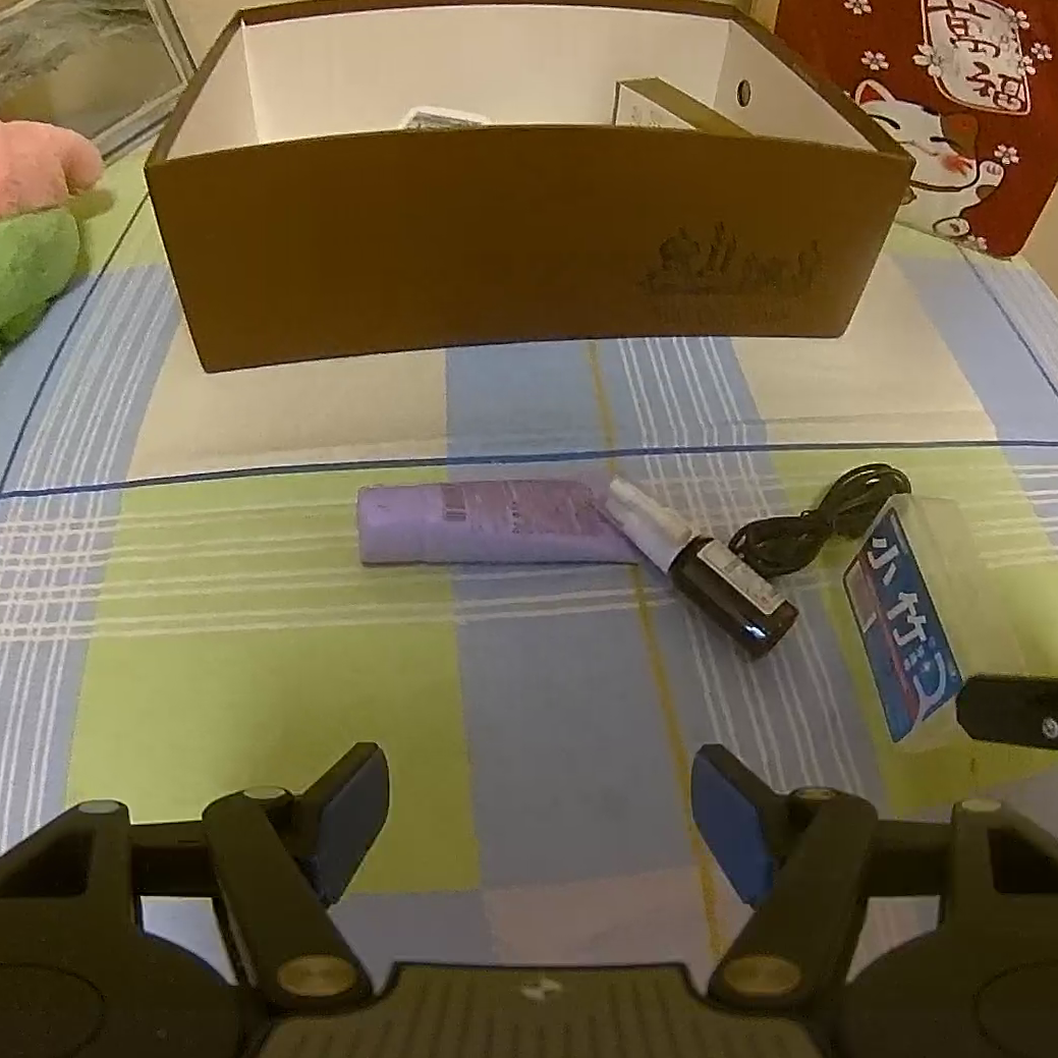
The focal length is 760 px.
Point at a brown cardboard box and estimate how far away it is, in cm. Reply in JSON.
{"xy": [320, 227], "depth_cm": 28.2}
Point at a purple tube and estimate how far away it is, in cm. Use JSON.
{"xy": [507, 521], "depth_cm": 28.2}
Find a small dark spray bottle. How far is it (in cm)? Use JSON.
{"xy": [700, 567], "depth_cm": 27.4}
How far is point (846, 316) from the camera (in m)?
0.372
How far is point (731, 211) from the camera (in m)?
0.305
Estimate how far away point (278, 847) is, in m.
0.084
